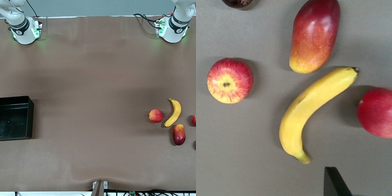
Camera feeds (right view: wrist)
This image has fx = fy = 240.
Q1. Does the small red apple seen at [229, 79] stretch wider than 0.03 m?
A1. yes

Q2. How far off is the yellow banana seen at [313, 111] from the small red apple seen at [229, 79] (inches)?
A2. about 5.7 in

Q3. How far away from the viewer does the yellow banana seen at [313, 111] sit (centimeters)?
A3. about 38.8 cm

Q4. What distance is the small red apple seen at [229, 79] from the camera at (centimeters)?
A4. about 35.8 cm

